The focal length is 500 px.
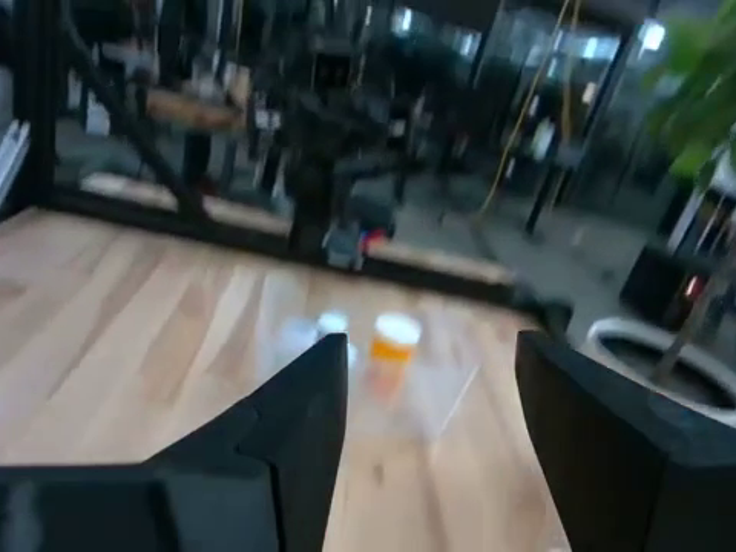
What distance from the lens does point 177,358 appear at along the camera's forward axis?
1.548ft

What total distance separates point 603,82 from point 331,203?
4.071m

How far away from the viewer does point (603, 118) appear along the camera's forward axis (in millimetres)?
4020

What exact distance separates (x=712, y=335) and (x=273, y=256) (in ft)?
11.561

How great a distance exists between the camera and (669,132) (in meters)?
0.328

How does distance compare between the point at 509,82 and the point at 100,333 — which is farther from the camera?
the point at 509,82

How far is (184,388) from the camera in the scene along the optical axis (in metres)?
0.436

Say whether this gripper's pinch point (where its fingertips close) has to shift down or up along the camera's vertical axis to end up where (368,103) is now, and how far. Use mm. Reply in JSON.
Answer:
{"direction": "up", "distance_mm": 202}

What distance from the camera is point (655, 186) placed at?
13.577ft

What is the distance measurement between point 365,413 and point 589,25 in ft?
14.132

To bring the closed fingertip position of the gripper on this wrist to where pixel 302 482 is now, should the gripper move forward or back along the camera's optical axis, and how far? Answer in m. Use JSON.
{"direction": "back", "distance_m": 0.039}

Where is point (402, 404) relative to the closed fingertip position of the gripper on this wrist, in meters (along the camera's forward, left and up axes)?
(0.382, -0.017, -0.107)

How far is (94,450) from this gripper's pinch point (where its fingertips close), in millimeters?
341

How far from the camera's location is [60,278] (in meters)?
0.544

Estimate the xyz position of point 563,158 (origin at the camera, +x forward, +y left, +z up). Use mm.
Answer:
(4153, -1667, 1000)

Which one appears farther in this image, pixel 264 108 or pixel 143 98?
pixel 143 98

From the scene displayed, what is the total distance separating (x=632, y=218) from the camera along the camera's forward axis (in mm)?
4247

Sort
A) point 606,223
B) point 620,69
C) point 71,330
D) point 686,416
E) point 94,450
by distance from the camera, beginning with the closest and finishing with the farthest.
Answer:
point 686,416
point 94,450
point 71,330
point 620,69
point 606,223

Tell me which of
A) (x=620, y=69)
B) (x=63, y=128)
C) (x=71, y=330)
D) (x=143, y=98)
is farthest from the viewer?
(x=620, y=69)

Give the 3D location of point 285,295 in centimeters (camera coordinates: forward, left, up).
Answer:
(63.3, 10.2, -2.4)

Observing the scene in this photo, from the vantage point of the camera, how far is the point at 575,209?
14.069ft

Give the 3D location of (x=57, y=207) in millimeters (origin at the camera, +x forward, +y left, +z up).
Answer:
(683, 411, 91)

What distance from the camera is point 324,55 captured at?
521mm

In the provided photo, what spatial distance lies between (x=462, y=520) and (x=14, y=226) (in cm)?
60.7

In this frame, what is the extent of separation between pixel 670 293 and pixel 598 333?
3.109 meters

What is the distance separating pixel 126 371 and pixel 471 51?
4.132 m

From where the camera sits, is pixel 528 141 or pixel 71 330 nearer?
pixel 71 330
